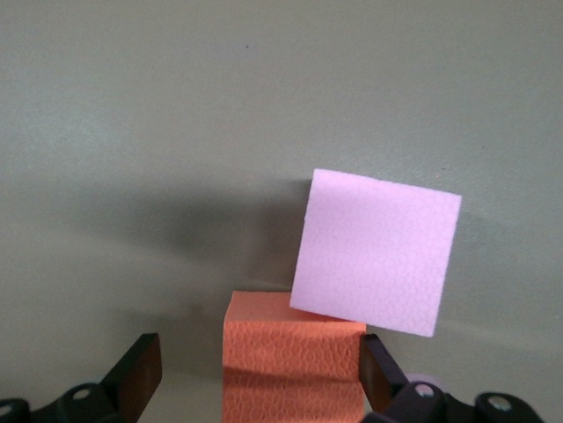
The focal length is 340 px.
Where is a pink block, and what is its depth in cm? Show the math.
Pixel: (378, 237)
Opposite edges: (302, 237), (446, 266)
Apparent span = √((446 − 302)² + (266 − 237)²) = 147 px
True span ≈ 5.9 cm
Distance = focal length × true span ÷ apparent span = 340 × 5.9 ÷ 147 = 13.6 cm
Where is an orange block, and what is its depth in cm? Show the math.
Pixel: (290, 360)
Opposite edges: (222, 357), (358, 359)
Apparent span = √((358 − 222)² + (359 − 357)²) = 136 px
True span ≈ 5.7 cm
Distance = focal length × true span ÷ apparent span = 340 × 5.7 ÷ 136 = 14.2 cm
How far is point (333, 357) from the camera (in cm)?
14.2
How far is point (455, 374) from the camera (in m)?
0.195
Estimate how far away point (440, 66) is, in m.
0.193
